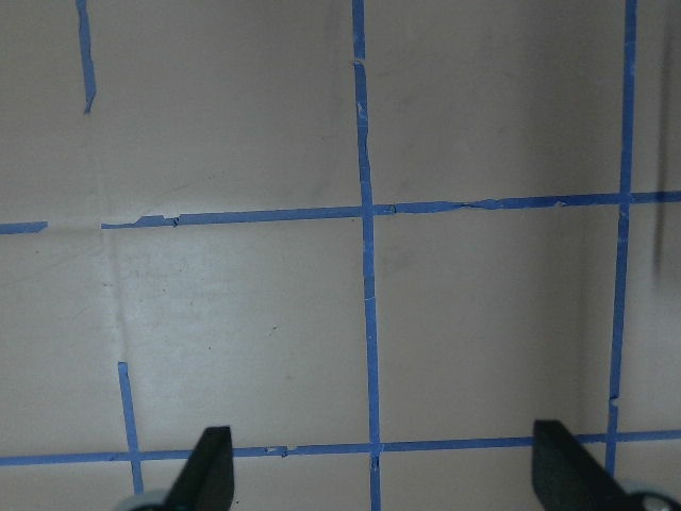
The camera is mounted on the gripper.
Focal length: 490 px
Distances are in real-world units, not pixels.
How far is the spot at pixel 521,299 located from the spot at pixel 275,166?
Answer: approximately 26.5 centimetres
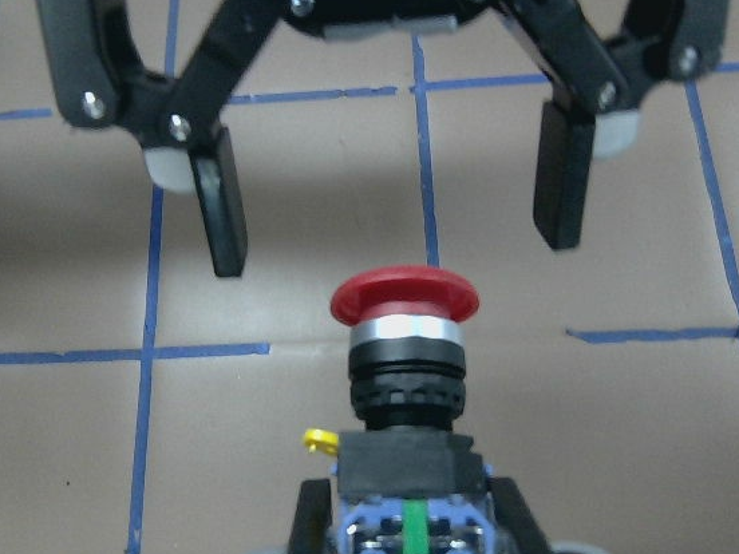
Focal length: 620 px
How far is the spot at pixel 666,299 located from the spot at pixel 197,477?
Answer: approximately 39.5 centimetres
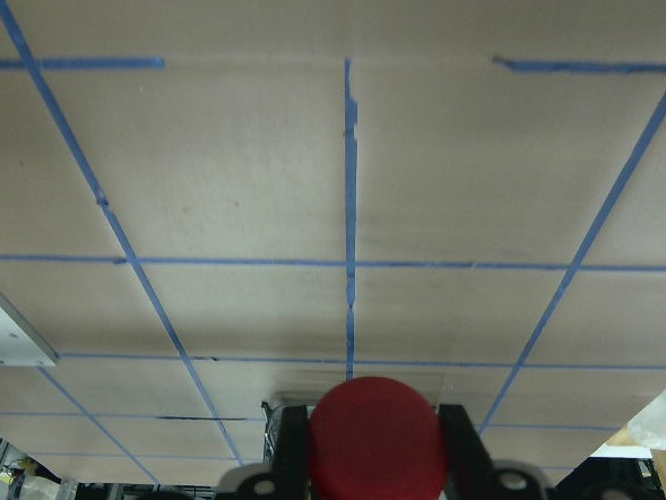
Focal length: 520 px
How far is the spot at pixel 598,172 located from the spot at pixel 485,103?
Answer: approximately 13.2 centimetres
